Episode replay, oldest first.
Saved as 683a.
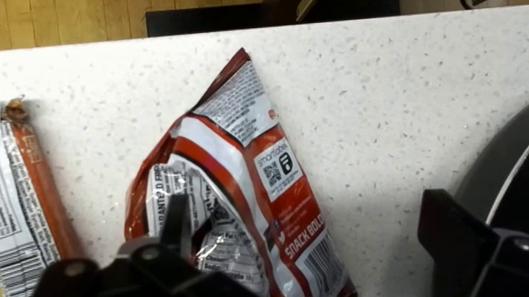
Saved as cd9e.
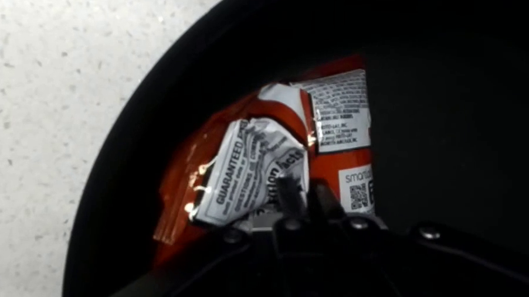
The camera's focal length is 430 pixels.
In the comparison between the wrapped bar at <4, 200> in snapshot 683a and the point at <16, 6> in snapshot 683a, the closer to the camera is the wrapped bar at <4, 200> in snapshot 683a.
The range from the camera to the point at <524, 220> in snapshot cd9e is 239 mm.
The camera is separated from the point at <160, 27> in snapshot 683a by 1001 mm.
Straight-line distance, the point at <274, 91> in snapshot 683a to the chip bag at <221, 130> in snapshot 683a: 60 mm.
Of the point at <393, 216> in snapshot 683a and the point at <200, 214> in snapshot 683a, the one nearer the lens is the point at <200, 214> in snapshot 683a.
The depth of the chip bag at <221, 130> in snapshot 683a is 196 mm.
